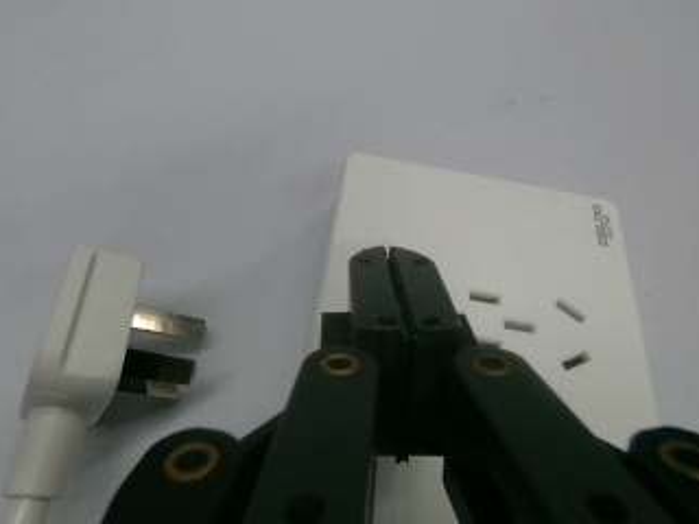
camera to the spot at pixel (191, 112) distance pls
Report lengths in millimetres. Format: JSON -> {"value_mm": 177}
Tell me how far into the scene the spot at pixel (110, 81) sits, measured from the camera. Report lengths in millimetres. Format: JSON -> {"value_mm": 180}
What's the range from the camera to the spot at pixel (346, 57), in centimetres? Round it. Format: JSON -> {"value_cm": 20}
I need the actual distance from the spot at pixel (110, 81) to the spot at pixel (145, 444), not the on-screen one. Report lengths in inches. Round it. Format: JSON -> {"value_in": 5}
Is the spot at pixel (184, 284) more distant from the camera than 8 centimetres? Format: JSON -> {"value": true}
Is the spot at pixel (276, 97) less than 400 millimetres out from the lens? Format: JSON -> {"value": true}
